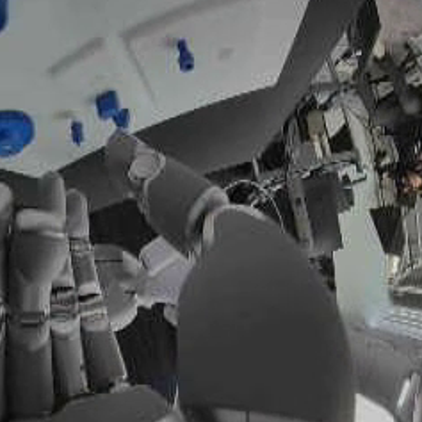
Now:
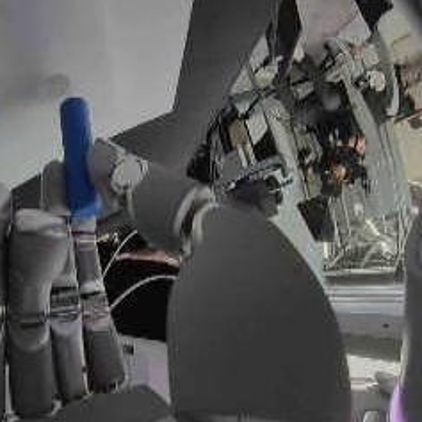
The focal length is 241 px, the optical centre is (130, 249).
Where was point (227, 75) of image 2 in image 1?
[312, 65]
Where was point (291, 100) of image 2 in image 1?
[370, 98]
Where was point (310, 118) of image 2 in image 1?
[389, 120]
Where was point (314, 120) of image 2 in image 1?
[392, 122]
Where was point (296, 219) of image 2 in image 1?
[366, 226]
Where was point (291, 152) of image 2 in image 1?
[367, 151]
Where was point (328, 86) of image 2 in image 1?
[408, 88]
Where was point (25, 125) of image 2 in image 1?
[196, 74]
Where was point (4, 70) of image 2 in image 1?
[206, 39]
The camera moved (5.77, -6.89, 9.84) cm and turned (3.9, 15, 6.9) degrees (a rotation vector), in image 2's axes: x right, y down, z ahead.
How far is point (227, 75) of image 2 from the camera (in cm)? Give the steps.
In image 1: (312, 65)
Lens distortion: too large to triangulate
Depth: about 19.1 cm
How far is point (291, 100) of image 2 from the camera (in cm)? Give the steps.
In image 1: (370, 98)
Lens distortion: too large to triangulate
Depth: about 185.8 cm
